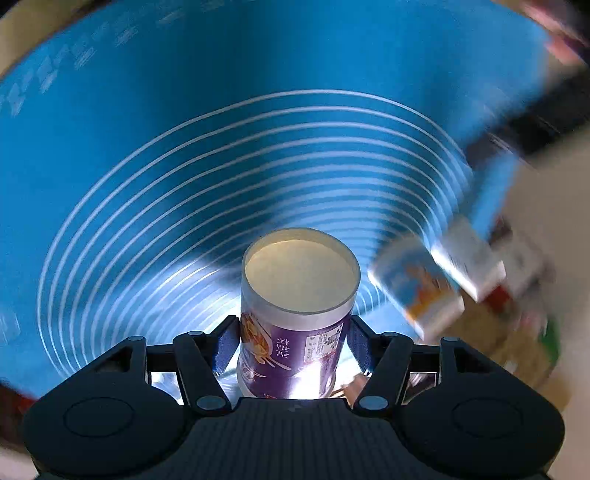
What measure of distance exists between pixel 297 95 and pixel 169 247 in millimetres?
107

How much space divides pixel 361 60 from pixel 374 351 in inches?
5.38

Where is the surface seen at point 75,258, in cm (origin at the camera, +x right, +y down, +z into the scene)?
(-12.4, -0.1, 11.8)

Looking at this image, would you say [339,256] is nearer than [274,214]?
Yes

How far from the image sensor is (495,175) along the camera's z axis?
0.242m

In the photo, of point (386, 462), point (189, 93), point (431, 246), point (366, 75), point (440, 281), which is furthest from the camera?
point (431, 246)

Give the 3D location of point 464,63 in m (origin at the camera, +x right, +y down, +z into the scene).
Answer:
(0.115, -0.134, 0.125)

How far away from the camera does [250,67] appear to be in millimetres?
95

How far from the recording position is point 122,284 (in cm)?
14.8

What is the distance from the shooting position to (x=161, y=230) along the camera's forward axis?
0.136 metres

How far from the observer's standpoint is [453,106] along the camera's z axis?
0.151 meters

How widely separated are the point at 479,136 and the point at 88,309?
0.337m

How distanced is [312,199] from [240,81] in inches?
3.39

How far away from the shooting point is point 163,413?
0.049m

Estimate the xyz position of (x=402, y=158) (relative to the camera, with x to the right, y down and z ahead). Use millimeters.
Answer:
(74, -70, 173)

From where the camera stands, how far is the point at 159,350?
8.7 centimetres

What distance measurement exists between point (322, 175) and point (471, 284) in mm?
206

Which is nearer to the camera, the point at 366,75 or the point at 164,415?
the point at 164,415

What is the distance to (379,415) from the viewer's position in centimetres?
5.4

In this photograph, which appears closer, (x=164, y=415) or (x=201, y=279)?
(x=164, y=415)

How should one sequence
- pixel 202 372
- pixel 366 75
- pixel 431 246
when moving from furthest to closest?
1. pixel 431 246
2. pixel 366 75
3. pixel 202 372

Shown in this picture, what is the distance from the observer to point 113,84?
0.242 feet

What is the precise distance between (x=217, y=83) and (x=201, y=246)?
0.094 meters
